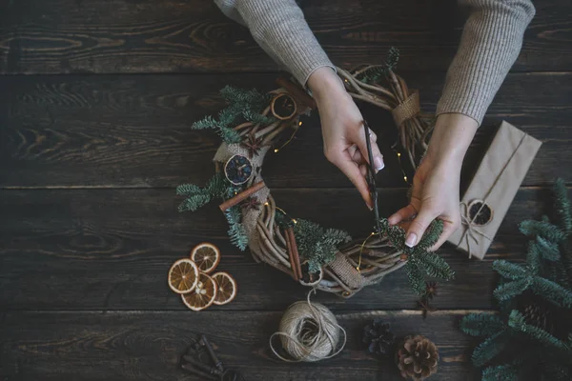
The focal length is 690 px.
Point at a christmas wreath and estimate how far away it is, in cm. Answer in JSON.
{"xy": [298, 234], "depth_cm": 100.3}
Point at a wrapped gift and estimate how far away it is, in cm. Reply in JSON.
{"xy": [494, 189], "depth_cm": 104.2}
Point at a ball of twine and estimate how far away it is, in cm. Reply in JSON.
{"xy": [309, 332], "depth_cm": 103.7}
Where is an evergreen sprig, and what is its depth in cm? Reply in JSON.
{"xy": [236, 112], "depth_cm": 101.1}
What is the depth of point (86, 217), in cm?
110.1
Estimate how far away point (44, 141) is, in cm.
111.3
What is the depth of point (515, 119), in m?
1.08
